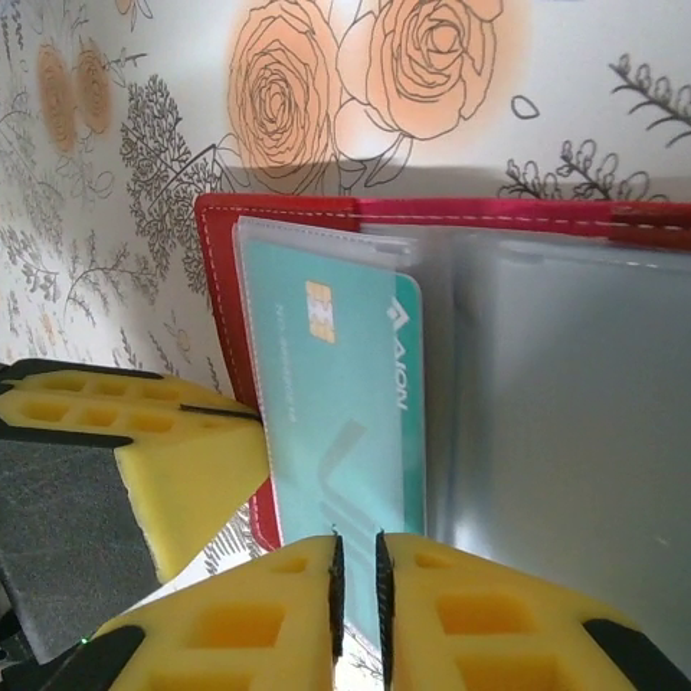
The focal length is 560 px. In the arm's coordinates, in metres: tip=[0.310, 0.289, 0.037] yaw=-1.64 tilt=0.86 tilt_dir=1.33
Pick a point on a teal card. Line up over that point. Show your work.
Teal card: at (344, 389)
Spot straight below the gripper: (427, 519)
Gap right in the picture ≈ -0.019 m
Gap up in the picture ≈ 0.021 m
Picture right, in the arm's axes = (cos(yaw), sin(yaw)) = (cos(-1.64), sin(-1.64)) = (-0.069, -0.998)
Picture up, in the arm's axes = (-sin(yaw), cos(yaw)) = (0.998, -0.069)
Move = gap right × picture right + gap up × picture up = -0.019 × (-0.069, -0.998) + 0.021 × (0.998, -0.069) = (0.022, 0.018) m
New position = tip + move = (0.310, 0.289) + (0.022, 0.018) = (0.332, 0.307) m
Length of the move = √(0.022² + 0.018²) = 0.028 m
Lined up before the move (within 0.02 m)? 0.028 ≥ 0.02, so no
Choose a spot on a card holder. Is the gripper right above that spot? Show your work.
Card holder: at (521, 218)
Spot straight below the gripper: (427, 519)
Gap right in the picture ≈ 0.011 m
Gap up in the picture ≈ 0.055 m
Picture right, in the arm's axes = (cos(yaw), sin(yaw)) = (cos(-1.64), sin(-1.64)) = (-0.069, -0.998)
Picture up, in the arm's axes = (-sin(yaw), cos(yaw)) = (0.998, -0.069)
Move = gap right × picture right + gap up × picture up = 0.011 × (-0.069, -0.998) + 0.055 × (0.998, -0.069) = (0.054, -0.015) m
New position = tip + move = (0.310, 0.289) + (0.054, -0.015) = (0.364, 0.274) m
Length of the move = √(0.054² + (-0.015)²) = 0.056 m
Lined up (within 0.02 m)? 0.056 ≥ 0.02, so no
